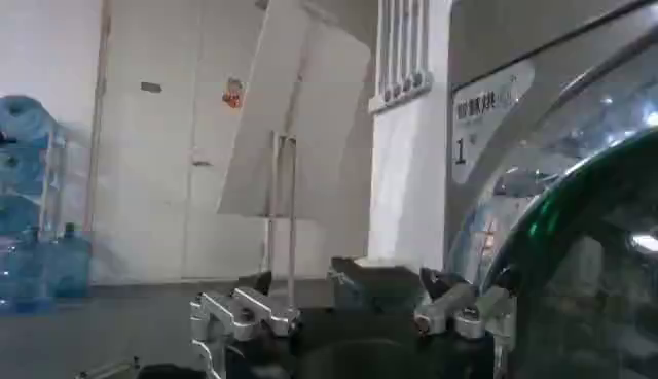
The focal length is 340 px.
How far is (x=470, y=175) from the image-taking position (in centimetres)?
43.3

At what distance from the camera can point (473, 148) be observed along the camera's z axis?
0.430 meters

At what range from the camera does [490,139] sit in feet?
1.324

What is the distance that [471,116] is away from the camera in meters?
0.434
